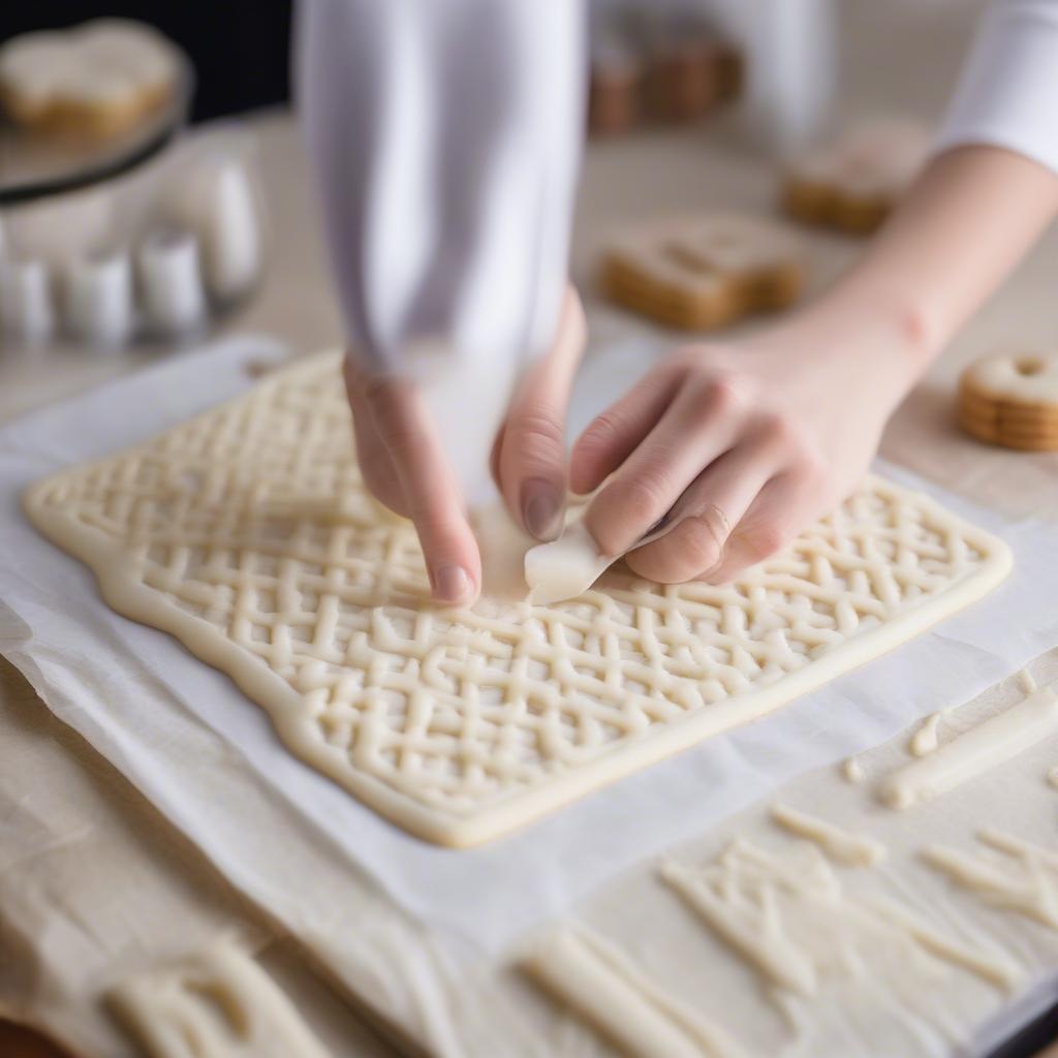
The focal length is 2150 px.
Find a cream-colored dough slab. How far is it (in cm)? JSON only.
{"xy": [499, 664], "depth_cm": 66.4}
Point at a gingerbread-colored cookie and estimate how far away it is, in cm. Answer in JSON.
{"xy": [704, 270], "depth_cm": 91.8}
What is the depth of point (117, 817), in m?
0.62
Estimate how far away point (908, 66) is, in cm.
118.0
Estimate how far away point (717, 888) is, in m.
0.59
